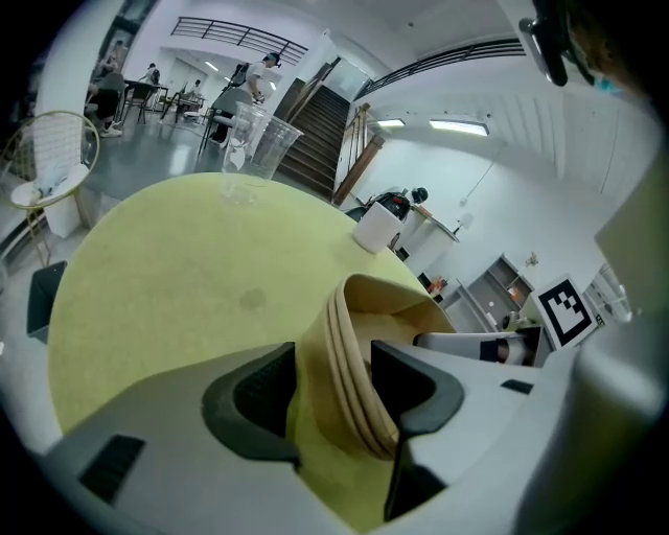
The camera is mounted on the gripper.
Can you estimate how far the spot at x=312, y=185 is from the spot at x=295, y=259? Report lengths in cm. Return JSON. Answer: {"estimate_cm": 255.3}
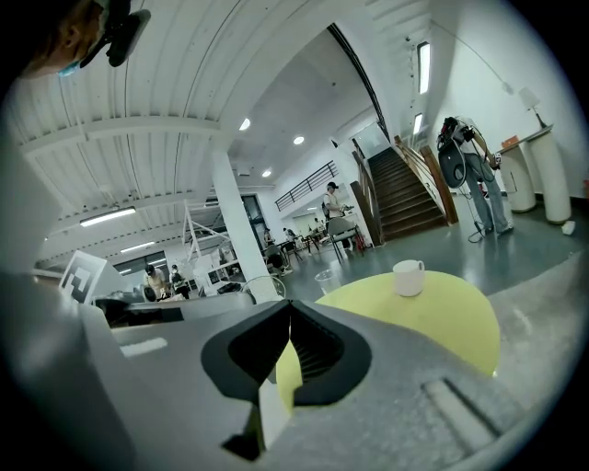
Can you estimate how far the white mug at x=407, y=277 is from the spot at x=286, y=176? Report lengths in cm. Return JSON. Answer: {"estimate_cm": 808.9}
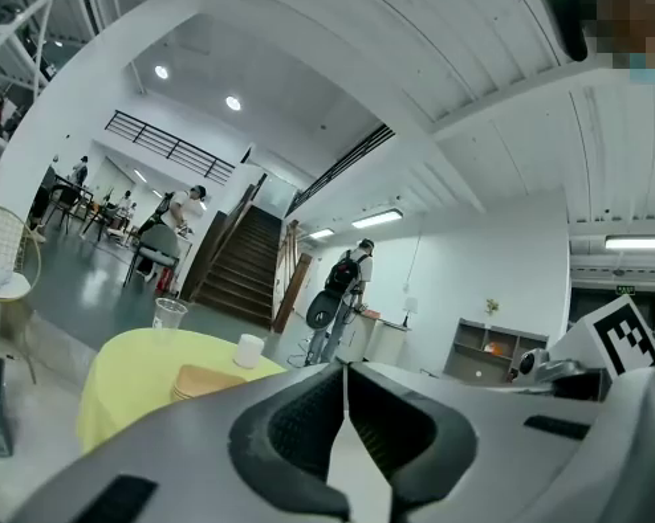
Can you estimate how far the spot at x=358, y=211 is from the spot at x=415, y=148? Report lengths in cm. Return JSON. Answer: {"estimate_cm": 216.3}
